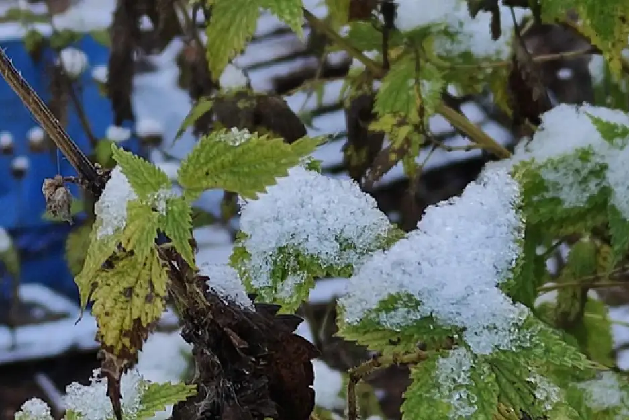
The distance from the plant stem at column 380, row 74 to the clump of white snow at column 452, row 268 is 18.6 centimetres.
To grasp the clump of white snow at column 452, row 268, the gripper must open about 4.8 centimetres.
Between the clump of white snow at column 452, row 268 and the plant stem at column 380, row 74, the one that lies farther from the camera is the plant stem.
